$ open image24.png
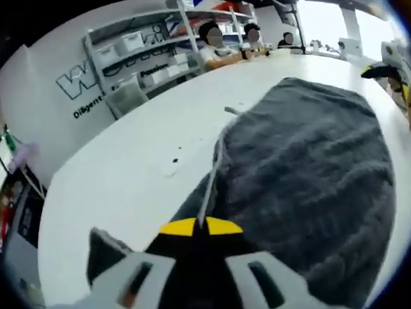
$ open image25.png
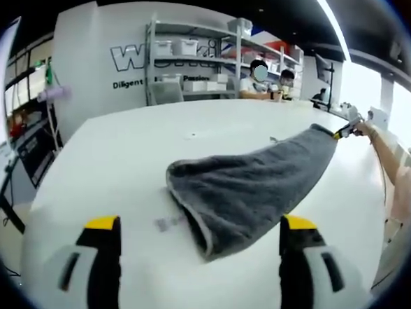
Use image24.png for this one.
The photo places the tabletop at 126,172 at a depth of 26.0 cm.
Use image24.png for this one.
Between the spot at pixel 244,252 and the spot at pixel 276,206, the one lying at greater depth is the spot at pixel 276,206.
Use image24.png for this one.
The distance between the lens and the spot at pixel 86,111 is 158.4 cm.
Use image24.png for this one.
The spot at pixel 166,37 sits 207.9 cm from the camera.
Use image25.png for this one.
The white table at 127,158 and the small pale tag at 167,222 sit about 22.0 cm from each other.
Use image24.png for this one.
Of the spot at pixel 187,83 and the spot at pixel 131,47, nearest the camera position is the spot at pixel 187,83.
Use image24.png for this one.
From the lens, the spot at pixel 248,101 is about 34.9 cm away.
